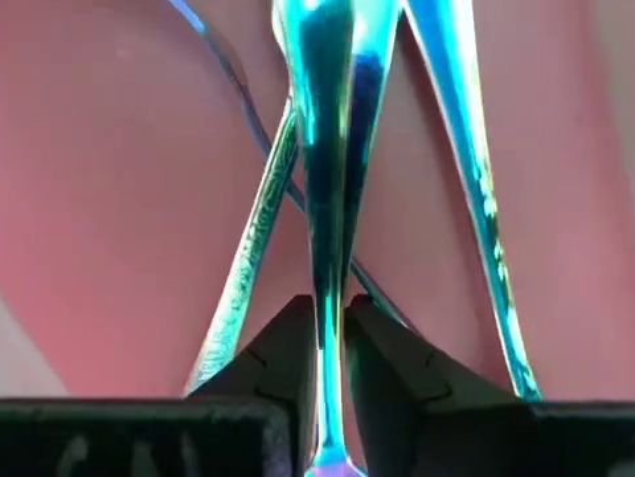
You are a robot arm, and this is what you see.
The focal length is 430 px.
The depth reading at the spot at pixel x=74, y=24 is 9.4 cm.
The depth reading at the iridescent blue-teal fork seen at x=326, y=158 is 9.5 cm.
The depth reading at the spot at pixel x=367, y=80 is 9.3 cm.
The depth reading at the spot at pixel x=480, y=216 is 11.1 cm.
